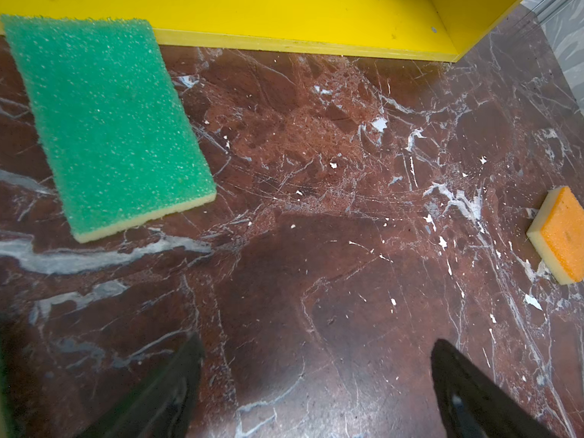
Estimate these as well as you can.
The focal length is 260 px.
The orange-faced sponge located at x=560, y=233 sits, compared with the green sponge located at x=128, y=165, to the right in the photo.
versus the green sponge located at x=128, y=165, the orange-faced sponge located at x=560, y=233 in camera depth: farther
The orange-faced sponge located at x=560, y=233 is the target; the vertical direction the green sponge located at x=128, y=165 needs to travel in the image is down.
